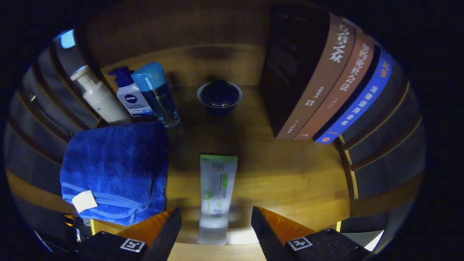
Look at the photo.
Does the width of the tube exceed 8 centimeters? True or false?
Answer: False.
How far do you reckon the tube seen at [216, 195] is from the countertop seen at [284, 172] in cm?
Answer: About 11 centimeters.
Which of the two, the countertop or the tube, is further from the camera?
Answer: The countertop.
